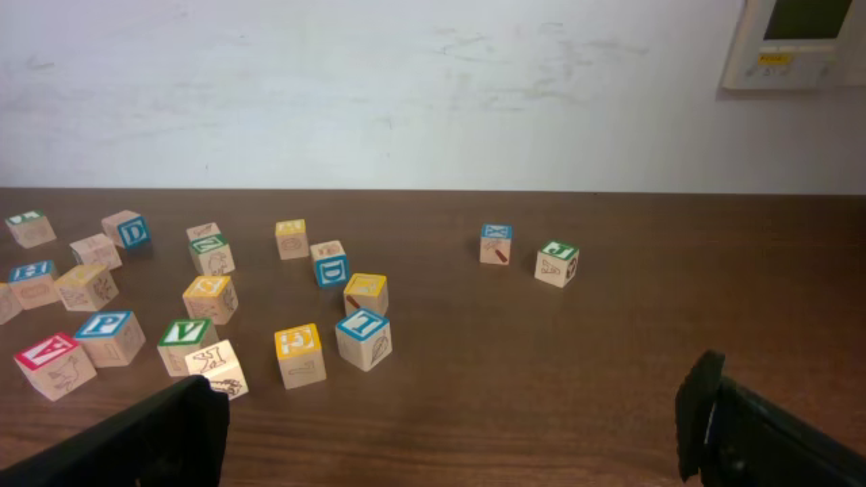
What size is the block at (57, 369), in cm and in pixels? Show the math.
True span ≈ 4.0 cm
Endpoints: (41, 342), (70, 390)
Span in the image = sqrt((70 - 41)^2 + (390 - 342)^2) = 56 px
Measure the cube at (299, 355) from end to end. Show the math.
True span ≈ 4.1 cm
Endpoints: (293, 328), (306, 383)
Span in the image = sqrt((306 - 293)^2 + (383 - 328)^2) = 57 px
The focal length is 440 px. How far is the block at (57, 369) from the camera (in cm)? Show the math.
Distance from the camera = focal length * true span / span in the image = 440 * 4.0 / 56 = 31.4 cm
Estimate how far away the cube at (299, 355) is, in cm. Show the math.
Distance from the camera = focal length * true span / span in the image = 440 * 4.1 / 57 = 31.6 cm
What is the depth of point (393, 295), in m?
0.417
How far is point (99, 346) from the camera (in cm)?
32.7
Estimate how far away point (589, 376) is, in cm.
32.5
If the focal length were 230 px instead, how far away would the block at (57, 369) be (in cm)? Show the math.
Distance from the camera = focal length * true span / span in the image = 230 * 4.0 / 56 = 16.4 cm
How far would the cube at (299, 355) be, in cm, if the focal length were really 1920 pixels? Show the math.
Distance from the camera = focal length * true span / span in the image = 1920 * 4.1 / 57 = 138.1 cm
